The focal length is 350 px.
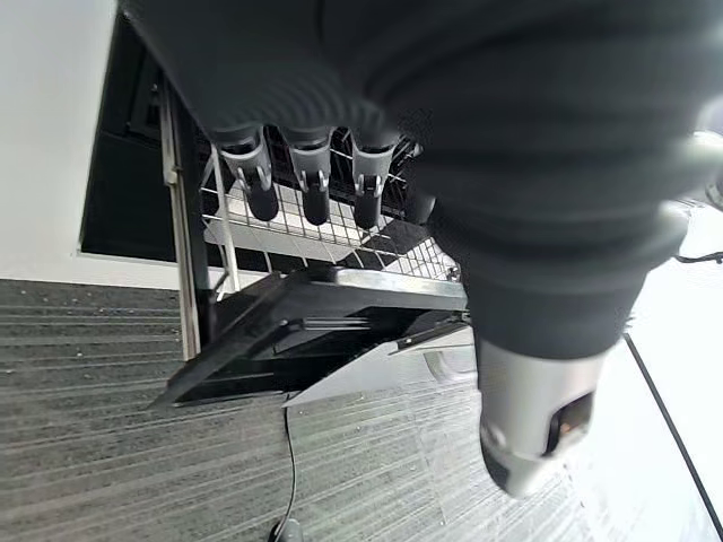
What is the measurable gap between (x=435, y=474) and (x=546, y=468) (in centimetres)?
98.7

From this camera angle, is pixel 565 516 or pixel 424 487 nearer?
pixel 424 487

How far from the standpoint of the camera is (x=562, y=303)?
0.223 feet

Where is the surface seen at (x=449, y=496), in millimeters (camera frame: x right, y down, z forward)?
(218, 557, 952)

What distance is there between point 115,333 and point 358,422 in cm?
55.7

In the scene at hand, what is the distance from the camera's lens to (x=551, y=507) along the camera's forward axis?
1.185 metres

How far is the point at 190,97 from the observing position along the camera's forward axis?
0.081m

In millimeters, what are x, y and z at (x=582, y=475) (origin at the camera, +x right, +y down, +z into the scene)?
(839, 730, 1380)

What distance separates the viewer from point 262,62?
69mm

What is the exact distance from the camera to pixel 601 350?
0.074 m

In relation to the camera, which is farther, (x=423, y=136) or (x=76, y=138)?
(x=76, y=138)

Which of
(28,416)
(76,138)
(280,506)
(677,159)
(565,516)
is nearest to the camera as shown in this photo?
(677,159)

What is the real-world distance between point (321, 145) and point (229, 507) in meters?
0.703

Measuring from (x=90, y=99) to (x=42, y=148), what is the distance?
9.0cm

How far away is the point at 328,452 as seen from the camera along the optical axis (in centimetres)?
80.0

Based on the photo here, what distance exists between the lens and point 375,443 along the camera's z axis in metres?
0.886

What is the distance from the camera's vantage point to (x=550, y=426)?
8.3 cm

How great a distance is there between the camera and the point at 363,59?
0.061 metres

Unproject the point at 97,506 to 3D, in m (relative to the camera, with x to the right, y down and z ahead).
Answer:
(-0.409, 0.328, 0.531)

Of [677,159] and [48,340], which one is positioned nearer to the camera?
[677,159]

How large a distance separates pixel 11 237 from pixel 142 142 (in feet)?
0.878

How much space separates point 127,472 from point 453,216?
2.344 ft

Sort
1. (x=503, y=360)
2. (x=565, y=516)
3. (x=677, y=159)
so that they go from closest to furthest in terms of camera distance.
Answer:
(x=677, y=159), (x=503, y=360), (x=565, y=516)
